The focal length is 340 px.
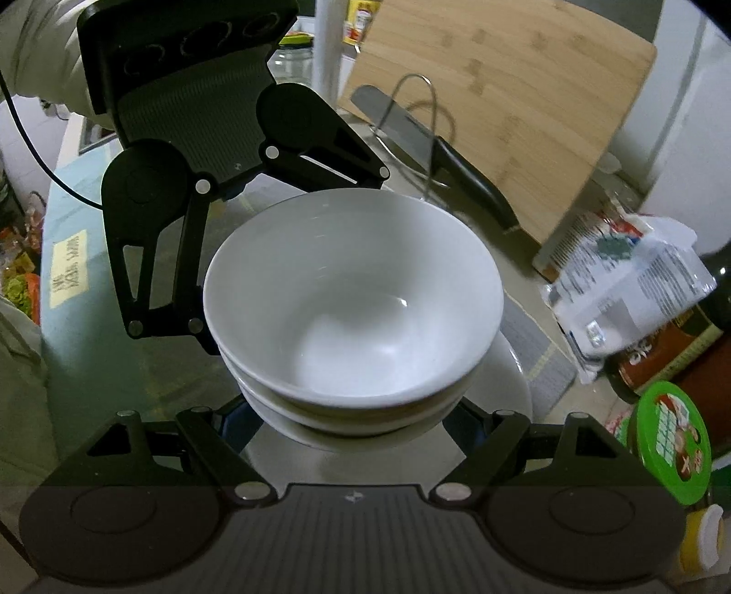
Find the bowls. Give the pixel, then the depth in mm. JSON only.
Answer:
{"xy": [352, 302], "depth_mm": 153}

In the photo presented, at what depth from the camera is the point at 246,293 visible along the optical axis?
12.7cm

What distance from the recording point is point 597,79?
0.620ft

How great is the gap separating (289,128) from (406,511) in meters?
0.169

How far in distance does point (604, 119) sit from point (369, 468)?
34.1 centimetres

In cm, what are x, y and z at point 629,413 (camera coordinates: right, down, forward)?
(19.8, 7.2, 17.6)

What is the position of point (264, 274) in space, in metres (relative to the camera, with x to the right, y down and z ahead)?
(-0.036, -0.016, 0.134)

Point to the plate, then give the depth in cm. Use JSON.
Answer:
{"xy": [512, 379], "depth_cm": 24.6}

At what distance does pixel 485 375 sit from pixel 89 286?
0.372m

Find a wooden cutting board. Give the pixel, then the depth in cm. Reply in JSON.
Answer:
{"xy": [503, 114], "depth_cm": 27.2}

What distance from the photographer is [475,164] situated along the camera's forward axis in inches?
12.25

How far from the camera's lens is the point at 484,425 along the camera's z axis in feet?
0.312

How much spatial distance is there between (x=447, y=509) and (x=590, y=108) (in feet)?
1.081

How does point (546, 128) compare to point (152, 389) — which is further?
point (546, 128)

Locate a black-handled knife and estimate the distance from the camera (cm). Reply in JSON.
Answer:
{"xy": [457, 169], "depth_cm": 30.8}

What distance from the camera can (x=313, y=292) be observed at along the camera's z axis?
0.150 meters

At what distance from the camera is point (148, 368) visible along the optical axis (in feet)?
0.732

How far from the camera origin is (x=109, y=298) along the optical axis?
25.8 centimetres

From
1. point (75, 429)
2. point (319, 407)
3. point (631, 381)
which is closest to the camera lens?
point (319, 407)

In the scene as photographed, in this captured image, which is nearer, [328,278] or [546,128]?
[328,278]

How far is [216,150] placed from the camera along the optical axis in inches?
5.28
